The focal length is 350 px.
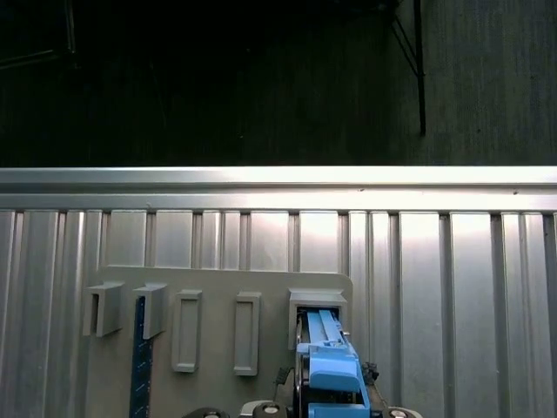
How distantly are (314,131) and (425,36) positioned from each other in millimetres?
460

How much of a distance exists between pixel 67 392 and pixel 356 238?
0.262m

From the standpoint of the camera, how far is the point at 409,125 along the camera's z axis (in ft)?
3.439

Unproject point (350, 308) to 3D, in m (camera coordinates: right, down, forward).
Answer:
(0.056, 0.074, 0.266)

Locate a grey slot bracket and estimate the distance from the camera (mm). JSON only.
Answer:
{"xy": [318, 300], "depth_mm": 234}

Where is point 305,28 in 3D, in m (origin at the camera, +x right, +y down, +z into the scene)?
(0.087, -0.585, 1.086)

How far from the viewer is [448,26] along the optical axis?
3.496ft

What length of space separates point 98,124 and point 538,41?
1.406 metres

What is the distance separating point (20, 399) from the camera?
275 millimetres

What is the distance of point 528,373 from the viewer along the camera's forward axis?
0.265m

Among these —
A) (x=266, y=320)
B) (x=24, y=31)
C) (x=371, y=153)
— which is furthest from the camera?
(x=24, y=31)

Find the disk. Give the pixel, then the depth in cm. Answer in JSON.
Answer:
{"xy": [330, 360], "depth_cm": 12.0}

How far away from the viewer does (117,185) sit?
0.279 meters

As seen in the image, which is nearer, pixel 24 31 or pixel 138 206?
pixel 138 206

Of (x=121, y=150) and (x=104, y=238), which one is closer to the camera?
(x=104, y=238)

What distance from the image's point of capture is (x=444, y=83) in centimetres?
105.2

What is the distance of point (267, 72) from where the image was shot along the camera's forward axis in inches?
42.70

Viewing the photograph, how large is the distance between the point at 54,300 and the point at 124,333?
0.219 feet

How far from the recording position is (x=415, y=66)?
1.036m
